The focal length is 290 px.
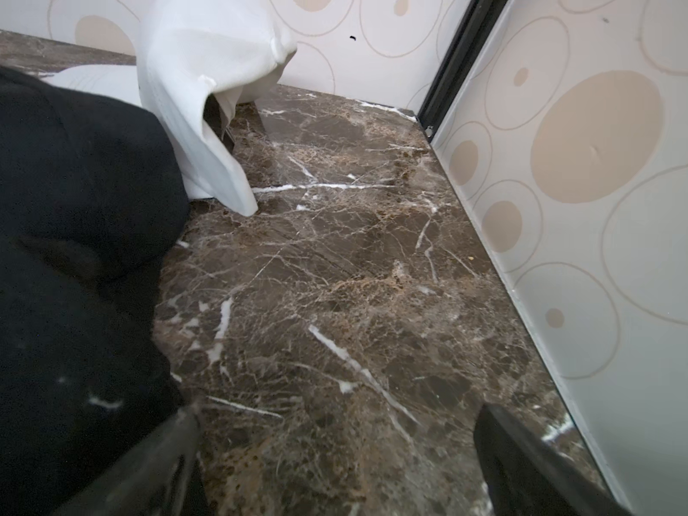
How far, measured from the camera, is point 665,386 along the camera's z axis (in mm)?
213

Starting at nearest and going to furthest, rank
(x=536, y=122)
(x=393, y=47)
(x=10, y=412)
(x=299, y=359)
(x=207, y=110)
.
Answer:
(x=10, y=412) → (x=207, y=110) → (x=299, y=359) → (x=536, y=122) → (x=393, y=47)

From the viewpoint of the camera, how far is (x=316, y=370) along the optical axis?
0.176 m

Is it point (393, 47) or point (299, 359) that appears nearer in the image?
point (299, 359)

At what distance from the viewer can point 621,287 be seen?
0.783ft

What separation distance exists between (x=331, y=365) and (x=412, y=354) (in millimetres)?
58

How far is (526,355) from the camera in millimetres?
225

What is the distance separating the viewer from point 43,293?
3.05 inches

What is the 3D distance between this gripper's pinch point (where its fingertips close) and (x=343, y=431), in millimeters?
78

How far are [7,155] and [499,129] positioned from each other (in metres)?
0.419

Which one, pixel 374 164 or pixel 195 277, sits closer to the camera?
pixel 195 277

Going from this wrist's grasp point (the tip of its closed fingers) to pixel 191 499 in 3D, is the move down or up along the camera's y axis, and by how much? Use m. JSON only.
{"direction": "down", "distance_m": 0.044}

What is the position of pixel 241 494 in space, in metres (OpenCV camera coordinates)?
(-0.048, 0.103, 0.135)

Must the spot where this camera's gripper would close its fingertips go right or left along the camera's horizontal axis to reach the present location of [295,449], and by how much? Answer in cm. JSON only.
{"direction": "left", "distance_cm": 2.5}

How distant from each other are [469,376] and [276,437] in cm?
13.3

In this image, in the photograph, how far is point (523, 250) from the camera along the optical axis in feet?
1.047

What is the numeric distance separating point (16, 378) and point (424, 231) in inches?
10.33

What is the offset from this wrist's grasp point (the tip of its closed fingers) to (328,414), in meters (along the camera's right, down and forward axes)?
(-0.008, 0.033, 0.069)

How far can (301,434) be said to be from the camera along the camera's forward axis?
0.509ft

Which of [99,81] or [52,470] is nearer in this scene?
[52,470]

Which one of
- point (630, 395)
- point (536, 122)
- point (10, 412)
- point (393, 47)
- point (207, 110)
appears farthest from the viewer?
point (393, 47)

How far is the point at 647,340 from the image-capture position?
8.77 inches

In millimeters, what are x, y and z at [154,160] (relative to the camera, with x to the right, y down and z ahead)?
(-111, -53, 167)

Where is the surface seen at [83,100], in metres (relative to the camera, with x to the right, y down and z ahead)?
(-0.127, -0.071, 0.138)

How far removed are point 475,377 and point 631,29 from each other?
0.292m

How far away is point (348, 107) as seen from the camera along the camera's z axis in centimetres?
36.9

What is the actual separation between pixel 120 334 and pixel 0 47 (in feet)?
1.177
